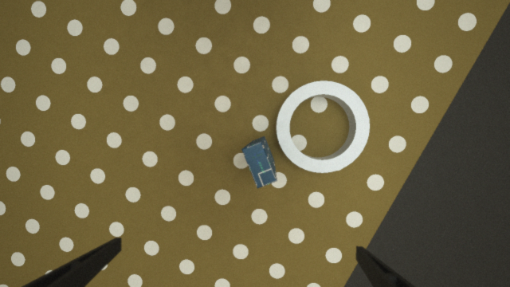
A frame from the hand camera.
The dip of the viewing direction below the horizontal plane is 85 degrees.
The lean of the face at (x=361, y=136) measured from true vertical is 90 degrees.
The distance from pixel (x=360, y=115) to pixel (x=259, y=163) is 15.4 cm.
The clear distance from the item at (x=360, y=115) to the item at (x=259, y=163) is 1.4 cm.
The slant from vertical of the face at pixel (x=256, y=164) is 90 degrees.
